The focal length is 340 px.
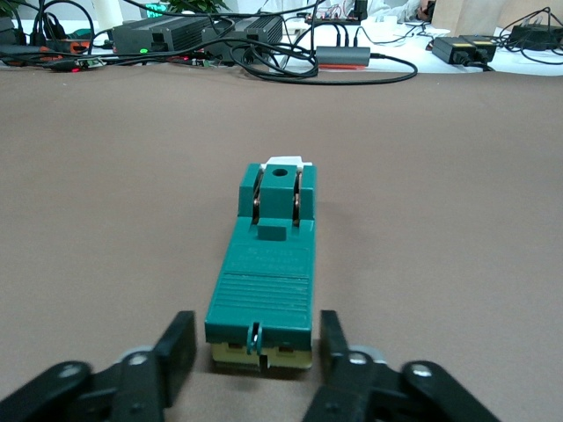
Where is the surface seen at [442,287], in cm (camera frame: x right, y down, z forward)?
(8.6, 3.9, 18.4)

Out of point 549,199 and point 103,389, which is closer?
point 103,389

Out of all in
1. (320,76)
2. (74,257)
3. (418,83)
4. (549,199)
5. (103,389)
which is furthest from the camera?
(320,76)

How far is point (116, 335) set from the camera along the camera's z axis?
0.163m

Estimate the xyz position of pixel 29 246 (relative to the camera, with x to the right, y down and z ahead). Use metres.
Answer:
(-0.162, 0.020, 0.215)

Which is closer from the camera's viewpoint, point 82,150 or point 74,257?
point 74,257

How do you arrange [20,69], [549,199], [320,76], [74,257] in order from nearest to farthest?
[74,257] → [549,199] → [320,76] → [20,69]

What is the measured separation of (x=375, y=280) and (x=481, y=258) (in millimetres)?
69

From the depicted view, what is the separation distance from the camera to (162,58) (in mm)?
615

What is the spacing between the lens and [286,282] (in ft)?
0.493

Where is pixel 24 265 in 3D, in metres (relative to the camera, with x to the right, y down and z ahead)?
(-0.155, 0.030, 0.201)

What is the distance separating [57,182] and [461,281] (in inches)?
12.12

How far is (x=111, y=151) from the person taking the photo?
1.071ft

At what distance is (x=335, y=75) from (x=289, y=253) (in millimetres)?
451

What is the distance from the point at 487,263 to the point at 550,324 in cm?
4.4

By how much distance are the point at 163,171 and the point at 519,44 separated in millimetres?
774

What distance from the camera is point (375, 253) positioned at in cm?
20.7

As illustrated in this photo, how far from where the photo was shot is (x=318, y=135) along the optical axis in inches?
13.77

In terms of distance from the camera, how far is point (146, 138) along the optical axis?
0.351 m

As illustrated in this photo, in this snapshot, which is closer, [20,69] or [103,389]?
[103,389]

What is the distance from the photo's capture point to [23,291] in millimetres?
186

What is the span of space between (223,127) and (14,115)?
0.264 meters

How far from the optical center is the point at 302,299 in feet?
0.470
